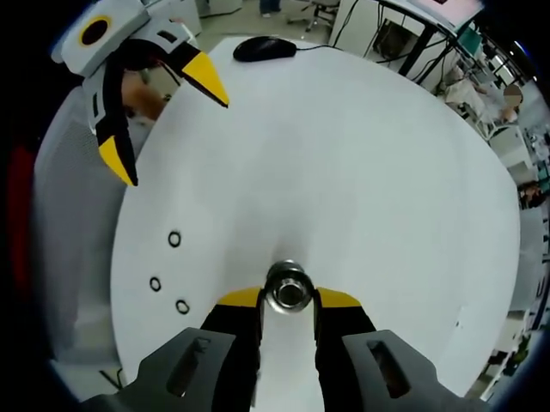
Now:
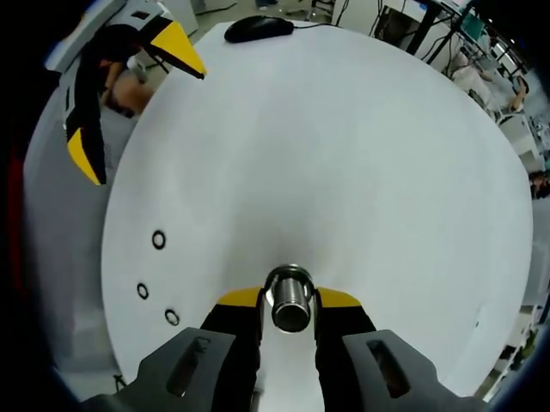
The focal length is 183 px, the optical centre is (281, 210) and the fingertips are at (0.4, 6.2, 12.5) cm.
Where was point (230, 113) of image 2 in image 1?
[239, 130]
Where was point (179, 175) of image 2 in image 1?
[192, 182]
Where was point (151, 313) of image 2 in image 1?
[162, 305]
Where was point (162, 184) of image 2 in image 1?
[177, 190]
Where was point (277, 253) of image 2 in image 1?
[277, 253]
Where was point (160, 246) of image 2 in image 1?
[176, 245]
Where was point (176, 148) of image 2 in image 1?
[190, 157]
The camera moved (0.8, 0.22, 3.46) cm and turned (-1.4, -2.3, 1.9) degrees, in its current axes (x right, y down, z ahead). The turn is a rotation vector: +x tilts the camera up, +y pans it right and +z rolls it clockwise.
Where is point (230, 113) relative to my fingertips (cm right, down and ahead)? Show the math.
In image 1: (239, 130)
Lens distortion: too large to triangulate
Depth by eye ~ 16.3 cm
Right of the camera ~ -5.2 cm
Down from the camera ~ -9.9 cm
Offset = (right, down, depth) - fingertips = (-5.2, -9.9, 16.3) - (0.4, 6.2, 12.5) = (-5.6, -16.1, 3.8) cm
Between the fingers? no
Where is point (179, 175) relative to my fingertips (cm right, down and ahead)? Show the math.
In image 1: (192, 182)
Lens distortion: too large to triangulate
Depth by eye ~ 15.5 cm
Right of the camera ~ -9.9 cm
Down from the camera ~ -3.4 cm
Offset = (right, down, depth) - fingertips = (-9.9, -3.4, 15.5) - (0.4, 6.2, 12.5) = (-10.3, -9.6, 3.0) cm
Between the fingers? no
